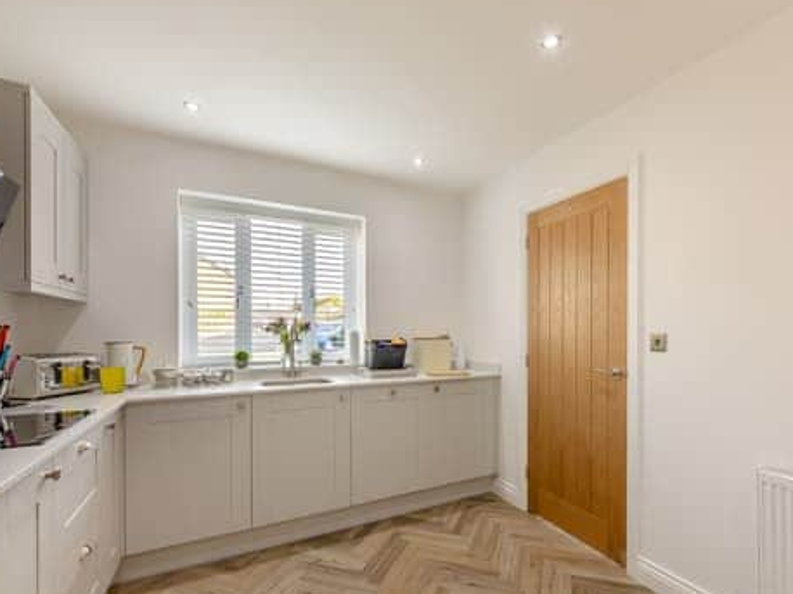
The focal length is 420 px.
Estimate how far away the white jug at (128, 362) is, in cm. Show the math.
Edges: (128, 340), (128, 387)
True size ~ 26.6 cm
Size in pixels = 387 - 340 = 47 px
Depth = focal length * true size / size in pixels = 420 * 26.6 / 47 = 237.7 cm
